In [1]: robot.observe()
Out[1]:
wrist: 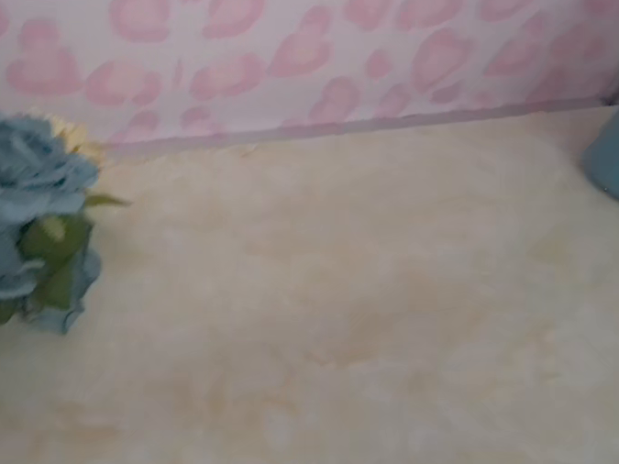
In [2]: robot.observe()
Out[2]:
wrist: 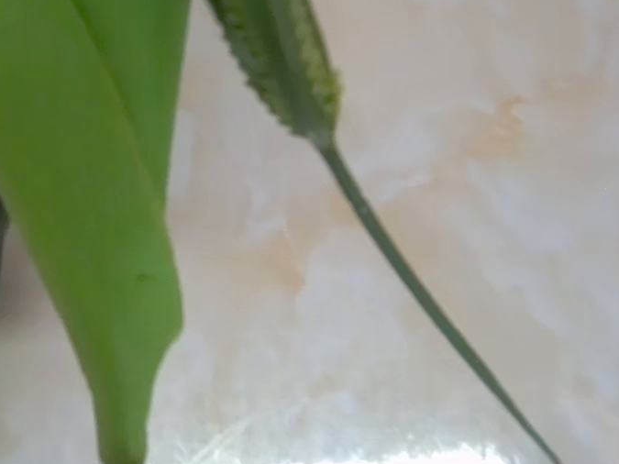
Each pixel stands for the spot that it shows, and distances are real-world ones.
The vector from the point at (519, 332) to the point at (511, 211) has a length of 3 centimeters.
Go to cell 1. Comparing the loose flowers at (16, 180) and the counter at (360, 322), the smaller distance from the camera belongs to the loose flowers.
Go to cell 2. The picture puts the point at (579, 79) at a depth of 16 centimeters.
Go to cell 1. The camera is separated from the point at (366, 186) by 64 centimeters.
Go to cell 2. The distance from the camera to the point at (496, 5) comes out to 15 centimeters.
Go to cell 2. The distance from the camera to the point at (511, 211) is 16 centimeters.
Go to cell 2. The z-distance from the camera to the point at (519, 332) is 16 centimeters.
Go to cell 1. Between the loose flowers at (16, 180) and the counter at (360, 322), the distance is 29 centimeters.
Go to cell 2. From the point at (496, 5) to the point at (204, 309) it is 9 centimeters.
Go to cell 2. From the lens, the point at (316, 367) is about 15 centimeters away.
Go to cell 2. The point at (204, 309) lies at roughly 13 centimeters from the camera.
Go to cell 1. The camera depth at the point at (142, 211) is 52 centimeters.
